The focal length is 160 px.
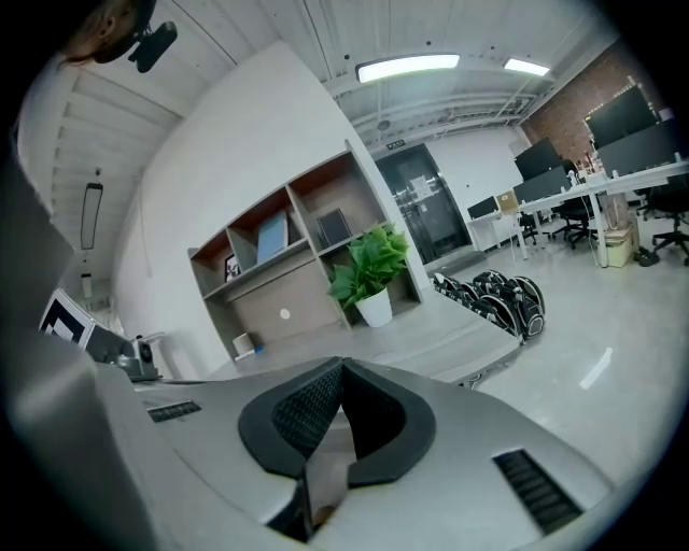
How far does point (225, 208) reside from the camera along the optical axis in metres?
0.707

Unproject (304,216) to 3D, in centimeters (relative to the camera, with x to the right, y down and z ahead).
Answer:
(-13.9, -20.1, 53.8)

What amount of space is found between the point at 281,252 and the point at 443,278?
1.584m

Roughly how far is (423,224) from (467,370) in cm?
324.8

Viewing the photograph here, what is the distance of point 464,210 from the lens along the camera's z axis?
8.727 feet

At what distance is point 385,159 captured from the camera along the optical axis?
2807 mm

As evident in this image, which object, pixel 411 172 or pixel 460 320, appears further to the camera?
pixel 411 172

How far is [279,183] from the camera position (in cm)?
64.3

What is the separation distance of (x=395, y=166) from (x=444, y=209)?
128.5cm

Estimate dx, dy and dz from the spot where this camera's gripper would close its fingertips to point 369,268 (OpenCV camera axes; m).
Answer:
(0.073, -0.069, 0.307)

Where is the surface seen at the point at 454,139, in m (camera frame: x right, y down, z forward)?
(2.376, -2.907, 2.473)

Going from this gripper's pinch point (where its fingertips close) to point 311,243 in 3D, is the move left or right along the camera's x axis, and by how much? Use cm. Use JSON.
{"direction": "left", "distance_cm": 9.7}

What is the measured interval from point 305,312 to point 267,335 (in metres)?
0.257

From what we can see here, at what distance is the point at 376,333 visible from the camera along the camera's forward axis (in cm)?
42.5

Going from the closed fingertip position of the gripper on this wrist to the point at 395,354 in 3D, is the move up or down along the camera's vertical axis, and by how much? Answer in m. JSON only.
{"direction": "down", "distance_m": 0.107}

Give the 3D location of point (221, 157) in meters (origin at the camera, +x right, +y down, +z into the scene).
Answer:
(-0.705, -0.672, 0.678)

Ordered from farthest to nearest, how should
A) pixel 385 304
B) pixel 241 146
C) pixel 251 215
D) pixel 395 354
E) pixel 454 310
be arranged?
pixel 241 146
pixel 251 215
pixel 385 304
pixel 454 310
pixel 395 354

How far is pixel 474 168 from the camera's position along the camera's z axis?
8.125 feet

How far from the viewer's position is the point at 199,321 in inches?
33.49

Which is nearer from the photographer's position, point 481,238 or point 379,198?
point 379,198

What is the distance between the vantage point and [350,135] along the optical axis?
0.569 m

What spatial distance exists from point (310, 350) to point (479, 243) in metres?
3.590

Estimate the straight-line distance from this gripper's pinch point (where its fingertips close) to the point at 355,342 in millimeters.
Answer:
342

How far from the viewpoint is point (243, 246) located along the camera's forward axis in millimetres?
620

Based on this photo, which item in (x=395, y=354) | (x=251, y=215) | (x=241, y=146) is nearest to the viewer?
(x=395, y=354)

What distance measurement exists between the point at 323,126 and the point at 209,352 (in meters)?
1.505

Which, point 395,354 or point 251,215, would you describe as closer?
point 395,354
